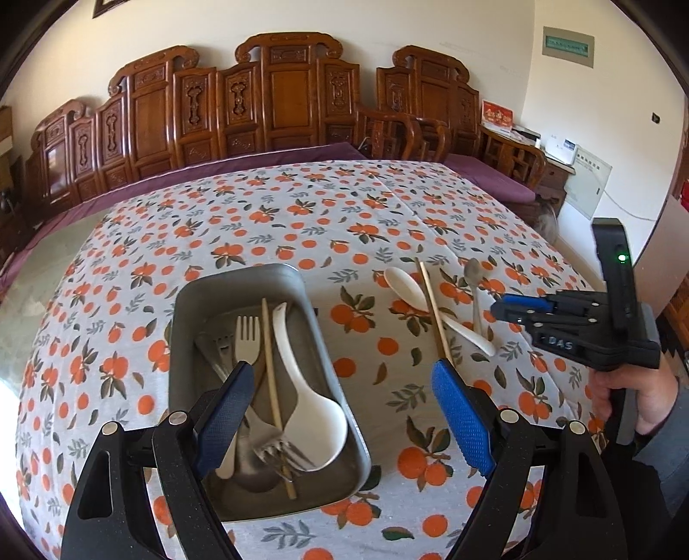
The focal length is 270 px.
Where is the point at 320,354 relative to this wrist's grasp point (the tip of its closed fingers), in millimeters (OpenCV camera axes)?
(-20, 19, 98)

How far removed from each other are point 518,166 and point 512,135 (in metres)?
0.458

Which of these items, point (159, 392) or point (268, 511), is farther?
point (159, 392)

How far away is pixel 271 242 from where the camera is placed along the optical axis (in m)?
0.368

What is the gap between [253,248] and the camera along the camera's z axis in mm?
357

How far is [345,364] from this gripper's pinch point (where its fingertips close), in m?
0.114

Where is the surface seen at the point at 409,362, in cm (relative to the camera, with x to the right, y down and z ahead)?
(6.3, 6.6, 24.5)

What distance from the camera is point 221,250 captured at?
1.149 ft

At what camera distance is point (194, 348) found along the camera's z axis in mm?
228

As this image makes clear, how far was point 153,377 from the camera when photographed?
0.674 ft

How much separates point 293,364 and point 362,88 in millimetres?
1448

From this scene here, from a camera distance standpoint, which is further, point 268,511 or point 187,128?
point 187,128

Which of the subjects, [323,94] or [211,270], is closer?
[211,270]

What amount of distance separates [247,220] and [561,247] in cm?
198.2

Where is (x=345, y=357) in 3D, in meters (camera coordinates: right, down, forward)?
(0.001, 0.060, 0.246)

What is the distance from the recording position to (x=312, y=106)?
3.441 ft

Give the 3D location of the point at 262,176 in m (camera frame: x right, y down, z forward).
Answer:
(-0.193, -0.276, 0.563)

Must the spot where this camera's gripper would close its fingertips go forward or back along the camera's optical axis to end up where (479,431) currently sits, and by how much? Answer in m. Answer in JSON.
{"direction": "back", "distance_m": 0.061}

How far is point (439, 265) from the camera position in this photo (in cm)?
35.5

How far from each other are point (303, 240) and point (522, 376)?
1.103ft

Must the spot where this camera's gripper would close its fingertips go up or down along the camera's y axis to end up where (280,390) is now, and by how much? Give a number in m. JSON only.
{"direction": "down", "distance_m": 0.048}

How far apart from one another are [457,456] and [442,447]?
0.016 metres

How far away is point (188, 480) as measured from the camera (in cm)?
4.5

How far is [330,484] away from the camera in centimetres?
16.2

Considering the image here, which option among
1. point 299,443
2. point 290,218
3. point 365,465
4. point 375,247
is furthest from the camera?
point 290,218

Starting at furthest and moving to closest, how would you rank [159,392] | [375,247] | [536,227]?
[536,227] > [375,247] > [159,392]

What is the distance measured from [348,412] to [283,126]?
1.300m
